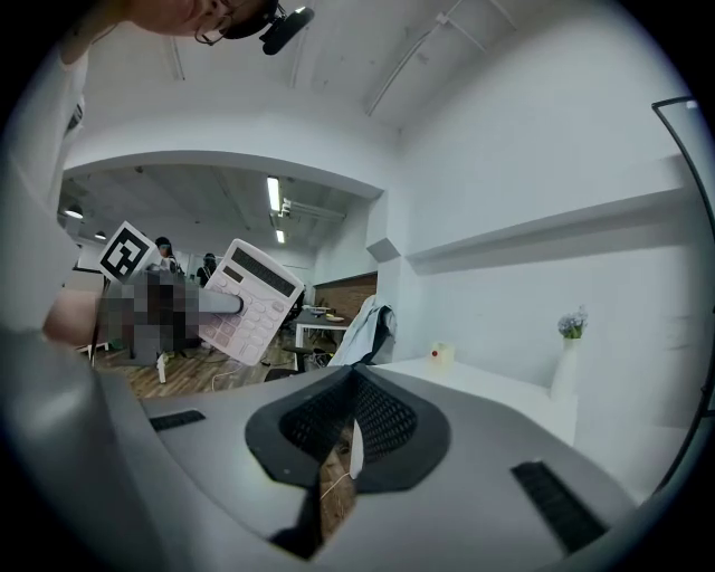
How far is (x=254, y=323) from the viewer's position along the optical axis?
0.212 meters

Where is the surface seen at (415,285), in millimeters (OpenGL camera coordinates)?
(500, -26, -1448)

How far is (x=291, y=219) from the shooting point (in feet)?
14.695

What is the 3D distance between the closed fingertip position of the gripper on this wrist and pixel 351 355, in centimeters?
102.5

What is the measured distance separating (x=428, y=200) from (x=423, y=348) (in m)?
1.182

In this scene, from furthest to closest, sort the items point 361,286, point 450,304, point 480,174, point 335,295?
1. point 335,295
2. point 361,286
3. point 450,304
4. point 480,174

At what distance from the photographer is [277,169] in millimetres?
1300

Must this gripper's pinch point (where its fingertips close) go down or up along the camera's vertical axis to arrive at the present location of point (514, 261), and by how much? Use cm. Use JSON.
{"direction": "up", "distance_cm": 16.5}

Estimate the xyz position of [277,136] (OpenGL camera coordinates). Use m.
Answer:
(-0.732, 1.319, -1.154)

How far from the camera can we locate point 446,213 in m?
1.027

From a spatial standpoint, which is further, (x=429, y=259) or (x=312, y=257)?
(x=312, y=257)

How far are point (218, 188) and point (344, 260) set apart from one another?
11.922 feet

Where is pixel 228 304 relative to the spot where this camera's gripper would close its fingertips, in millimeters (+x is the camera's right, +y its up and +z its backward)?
(-163, 24, -81)

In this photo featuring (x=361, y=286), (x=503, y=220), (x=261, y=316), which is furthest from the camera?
(x=361, y=286)

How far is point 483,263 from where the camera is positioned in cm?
90.8

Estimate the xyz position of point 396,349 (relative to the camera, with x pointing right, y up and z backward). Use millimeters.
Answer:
(315, -560, -1343)

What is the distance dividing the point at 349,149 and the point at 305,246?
4758mm

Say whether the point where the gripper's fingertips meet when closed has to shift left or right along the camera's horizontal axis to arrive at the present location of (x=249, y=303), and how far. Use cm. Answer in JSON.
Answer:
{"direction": "left", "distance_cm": 14.4}

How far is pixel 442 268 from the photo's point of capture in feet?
3.987

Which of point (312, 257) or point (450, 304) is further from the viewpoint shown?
point (312, 257)

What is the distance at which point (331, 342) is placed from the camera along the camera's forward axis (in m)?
3.765

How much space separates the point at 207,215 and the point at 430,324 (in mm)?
6595

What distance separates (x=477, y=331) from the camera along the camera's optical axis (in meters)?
0.881

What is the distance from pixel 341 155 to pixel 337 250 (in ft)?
8.121

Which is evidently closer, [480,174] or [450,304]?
[480,174]

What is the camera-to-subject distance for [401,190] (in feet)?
4.867

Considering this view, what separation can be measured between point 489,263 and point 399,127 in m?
2.005
